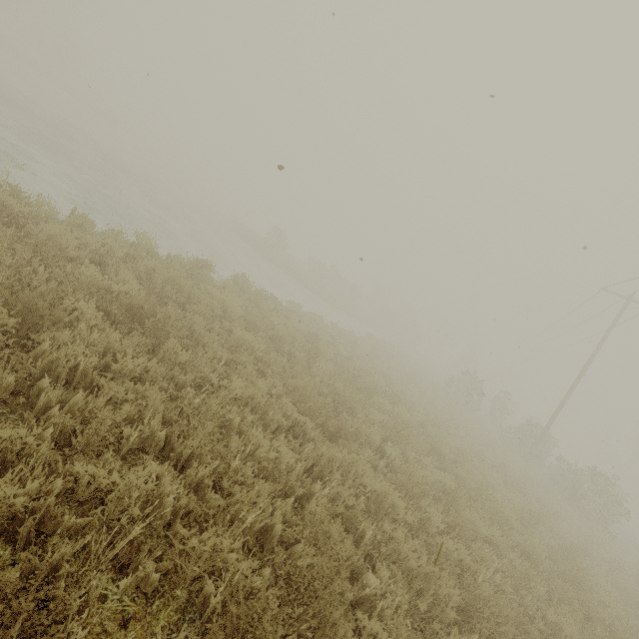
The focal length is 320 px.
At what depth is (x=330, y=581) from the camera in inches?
125

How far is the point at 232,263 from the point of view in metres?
16.8

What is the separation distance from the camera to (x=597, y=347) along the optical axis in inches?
757

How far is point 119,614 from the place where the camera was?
2.21m

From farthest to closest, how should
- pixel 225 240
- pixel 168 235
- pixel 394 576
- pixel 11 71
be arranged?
pixel 11 71 > pixel 225 240 > pixel 168 235 > pixel 394 576

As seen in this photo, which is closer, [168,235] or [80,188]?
[80,188]

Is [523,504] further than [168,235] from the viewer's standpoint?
No

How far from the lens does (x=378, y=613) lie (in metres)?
3.35

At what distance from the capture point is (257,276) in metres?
18.4

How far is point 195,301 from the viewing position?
6.80 meters

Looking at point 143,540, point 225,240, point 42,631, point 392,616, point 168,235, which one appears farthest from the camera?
point 225,240

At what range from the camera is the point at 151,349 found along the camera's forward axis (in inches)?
184

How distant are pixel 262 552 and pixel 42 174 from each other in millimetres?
11605

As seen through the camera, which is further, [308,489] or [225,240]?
[225,240]

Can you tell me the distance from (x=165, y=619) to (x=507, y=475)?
13475 millimetres

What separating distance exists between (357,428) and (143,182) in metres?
20.5
